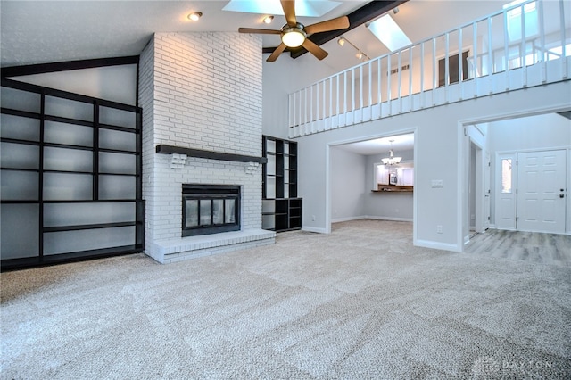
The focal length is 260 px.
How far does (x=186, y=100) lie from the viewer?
412 centimetres

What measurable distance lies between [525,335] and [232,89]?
4.80 m

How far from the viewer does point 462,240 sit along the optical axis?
4102 mm

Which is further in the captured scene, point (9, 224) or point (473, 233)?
point (473, 233)

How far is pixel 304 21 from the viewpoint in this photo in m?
5.06

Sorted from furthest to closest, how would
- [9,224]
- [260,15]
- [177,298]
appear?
[260,15] > [9,224] > [177,298]

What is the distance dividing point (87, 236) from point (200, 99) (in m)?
2.68

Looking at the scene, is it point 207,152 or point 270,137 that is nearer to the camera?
point 207,152

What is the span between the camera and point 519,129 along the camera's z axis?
6.49m

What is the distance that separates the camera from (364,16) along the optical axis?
525 cm

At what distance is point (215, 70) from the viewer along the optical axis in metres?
4.48

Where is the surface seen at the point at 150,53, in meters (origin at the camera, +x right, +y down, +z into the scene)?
(-2.03, -2.05, 3.94)

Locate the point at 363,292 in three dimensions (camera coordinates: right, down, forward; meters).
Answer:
(0.73, 0.96, 2.46)

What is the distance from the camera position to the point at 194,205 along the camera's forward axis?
167 inches

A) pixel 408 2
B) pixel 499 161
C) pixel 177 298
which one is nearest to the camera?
pixel 177 298

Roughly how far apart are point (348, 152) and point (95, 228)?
24.2 ft

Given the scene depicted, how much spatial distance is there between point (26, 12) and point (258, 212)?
391 centimetres

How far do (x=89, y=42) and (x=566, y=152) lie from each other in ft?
30.4

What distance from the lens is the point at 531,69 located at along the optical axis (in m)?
3.47

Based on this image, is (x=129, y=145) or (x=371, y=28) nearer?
(x=129, y=145)

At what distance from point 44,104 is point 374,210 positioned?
8978 mm

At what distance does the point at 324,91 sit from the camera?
5891 millimetres

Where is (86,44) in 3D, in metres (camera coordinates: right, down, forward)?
(-2.62, -1.92, 3.45)
